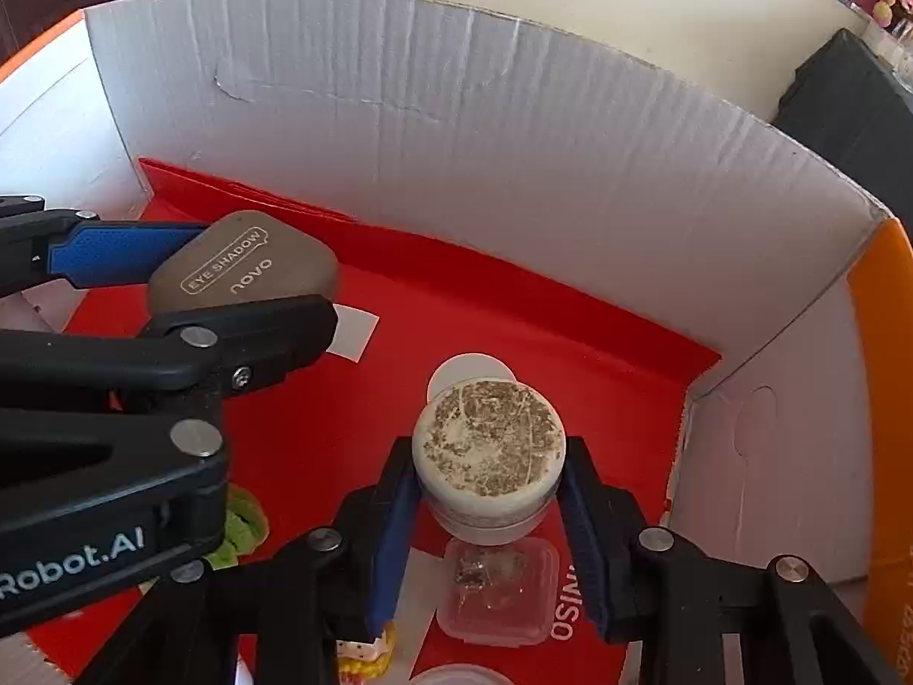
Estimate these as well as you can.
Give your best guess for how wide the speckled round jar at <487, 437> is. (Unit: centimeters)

Something like 3.1 centimeters.

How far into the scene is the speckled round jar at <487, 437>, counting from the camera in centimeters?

The speckled round jar at <487, 437> sits about 9.6 centimeters away.

